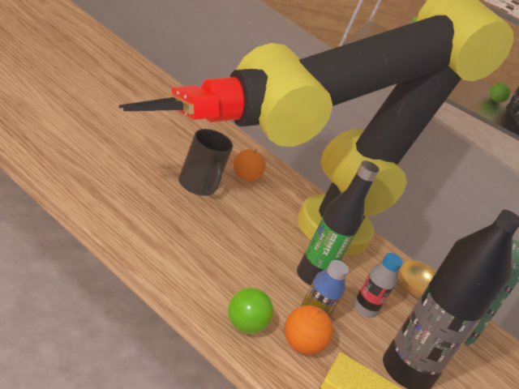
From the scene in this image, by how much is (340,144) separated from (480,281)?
1.294 feet

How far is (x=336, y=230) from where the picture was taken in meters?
1.241

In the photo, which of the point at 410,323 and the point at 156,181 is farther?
the point at 156,181

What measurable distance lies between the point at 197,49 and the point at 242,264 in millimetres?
904

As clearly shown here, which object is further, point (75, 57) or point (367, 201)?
point (75, 57)

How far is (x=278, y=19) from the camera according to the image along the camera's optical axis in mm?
1861

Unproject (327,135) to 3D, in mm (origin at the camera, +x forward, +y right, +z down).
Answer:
(1866, 160, -139)

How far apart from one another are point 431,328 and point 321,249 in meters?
0.227

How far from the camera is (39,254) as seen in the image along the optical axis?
242.6 cm

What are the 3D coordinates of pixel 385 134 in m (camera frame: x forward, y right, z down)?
(1.308, 0.209, -0.100)

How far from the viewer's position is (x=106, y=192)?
1311 millimetres

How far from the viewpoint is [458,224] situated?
1722mm

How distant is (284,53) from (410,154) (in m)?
0.679

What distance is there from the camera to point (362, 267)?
1.398 meters

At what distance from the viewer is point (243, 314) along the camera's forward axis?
44.09 inches

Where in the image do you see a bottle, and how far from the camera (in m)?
[328,288], 1.181 m

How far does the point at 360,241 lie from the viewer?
1.398m

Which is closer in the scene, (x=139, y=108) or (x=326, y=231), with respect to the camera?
(x=139, y=108)
